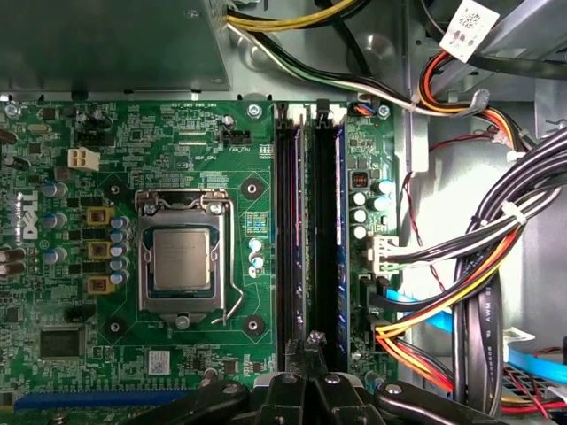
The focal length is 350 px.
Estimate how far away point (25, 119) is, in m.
0.191
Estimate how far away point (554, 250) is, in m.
0.219
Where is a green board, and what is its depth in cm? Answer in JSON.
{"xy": [166, 145], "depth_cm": 19.4}
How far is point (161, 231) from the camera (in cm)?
18.7
